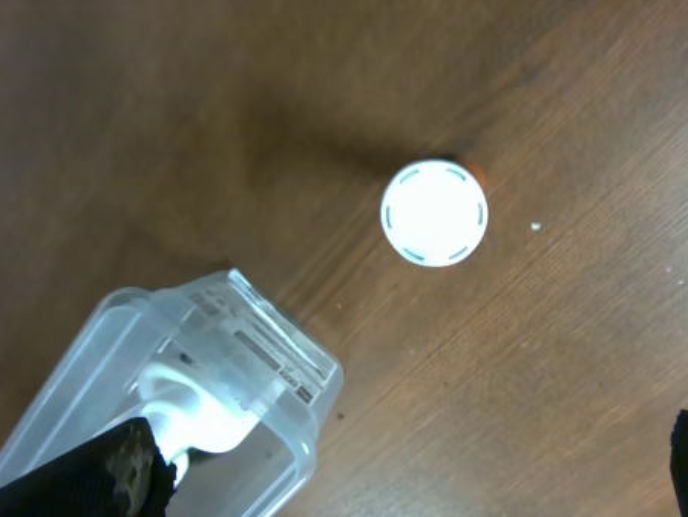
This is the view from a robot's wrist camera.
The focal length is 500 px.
Q1. How much deeper does the spot at [163, 227] sit in the image than the spot at [379, 68]? No need to be exact. Don't use digits.
A1. Sixty-six millimetres.

Q2. Which of the two, the spot at [22, 324] or the spot at [610, 332], is further from the camera?
A2. The spot at [22, 324].

Q3. How do the spot at [356, 31] and the spot at [3, 404] compare, which is closer to the camera?
A3. The spot at [356, 31].

Q4. Need depth of the spot at [78, 31] from the camera. No need to be exact. Don't use digits.
A4. Three hundred thirty-two millimetres.

